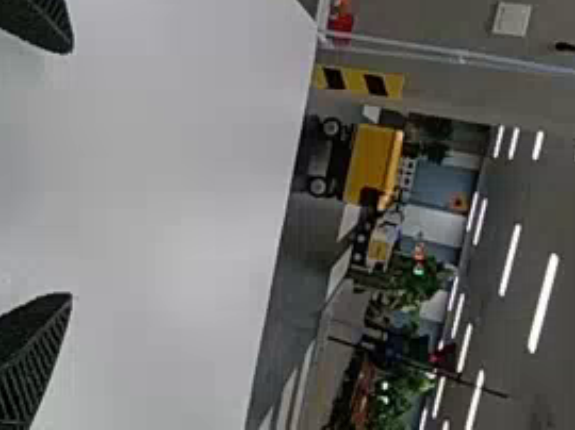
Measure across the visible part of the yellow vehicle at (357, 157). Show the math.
Actual size ≈ 69.8 cm
Edges: (348, 201), (365, 124)
Size in pixels = √((365 - 348)² + (201 - 124)²) = 79 px
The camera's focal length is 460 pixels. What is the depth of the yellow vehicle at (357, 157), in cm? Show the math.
Distance from the camera = focal length × actual size / size in pixels = 460 × 69.8 / 79 = 406.4 cm
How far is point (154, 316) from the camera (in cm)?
33.3
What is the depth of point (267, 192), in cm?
52.3
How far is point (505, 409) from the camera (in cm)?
624.1
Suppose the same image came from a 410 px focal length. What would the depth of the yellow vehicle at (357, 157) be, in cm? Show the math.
Distance from the camera = focal length × actual size / size in pixels = 410 × 69.8 / 79 = 362.3 cm
